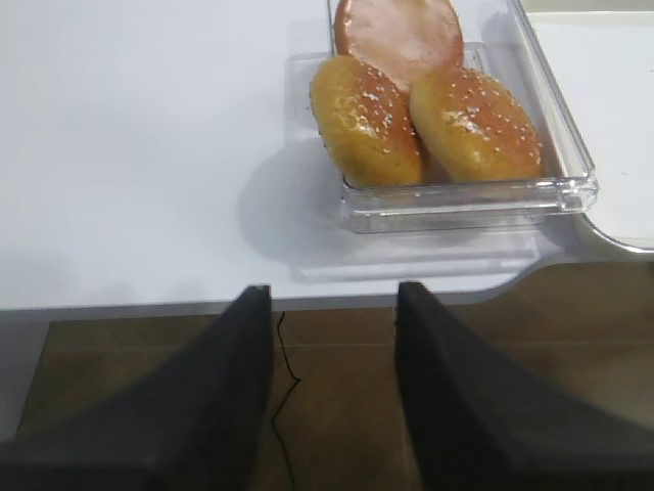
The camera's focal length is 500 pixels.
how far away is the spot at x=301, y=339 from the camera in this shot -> 1129 mm.
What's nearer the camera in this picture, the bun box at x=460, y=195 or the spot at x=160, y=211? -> The bun box at x=460, y=195.
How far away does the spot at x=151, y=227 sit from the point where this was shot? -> 308 mm.
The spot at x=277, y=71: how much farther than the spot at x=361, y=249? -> 88 mm.
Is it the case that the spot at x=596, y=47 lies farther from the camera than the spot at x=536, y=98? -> Yes.
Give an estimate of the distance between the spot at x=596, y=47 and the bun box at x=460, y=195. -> 231 mm.
